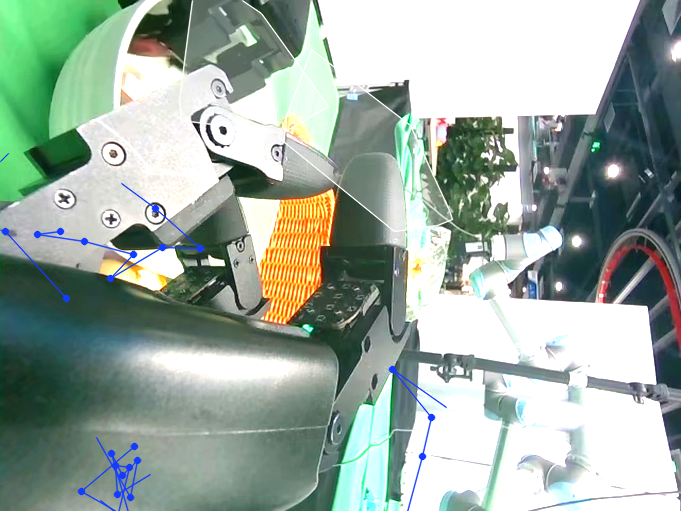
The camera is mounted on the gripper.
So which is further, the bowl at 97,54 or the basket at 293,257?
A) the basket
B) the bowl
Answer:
A) the basket
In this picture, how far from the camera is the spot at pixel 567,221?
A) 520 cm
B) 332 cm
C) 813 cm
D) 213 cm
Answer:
A) 520 cm
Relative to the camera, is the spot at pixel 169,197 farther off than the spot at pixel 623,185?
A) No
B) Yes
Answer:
A) No
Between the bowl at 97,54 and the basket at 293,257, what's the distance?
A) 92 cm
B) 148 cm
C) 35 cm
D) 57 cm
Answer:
C) 35 cm
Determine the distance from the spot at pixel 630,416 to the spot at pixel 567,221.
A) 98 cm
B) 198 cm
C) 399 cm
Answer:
C) 399 cm
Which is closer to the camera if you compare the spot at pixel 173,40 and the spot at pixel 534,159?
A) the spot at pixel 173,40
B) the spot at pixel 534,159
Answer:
A) the spot at pixel 173,40
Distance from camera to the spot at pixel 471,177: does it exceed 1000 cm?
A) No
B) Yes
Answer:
A) No
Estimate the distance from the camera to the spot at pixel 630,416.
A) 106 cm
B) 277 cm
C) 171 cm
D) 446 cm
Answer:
C) 171 cm
